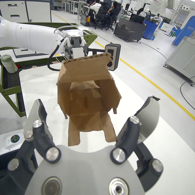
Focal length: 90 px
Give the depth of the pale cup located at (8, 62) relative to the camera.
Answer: approx. 67.3 cm
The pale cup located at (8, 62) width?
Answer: approx. 8.2 cm
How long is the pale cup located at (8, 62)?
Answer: approx. 15.4 cm
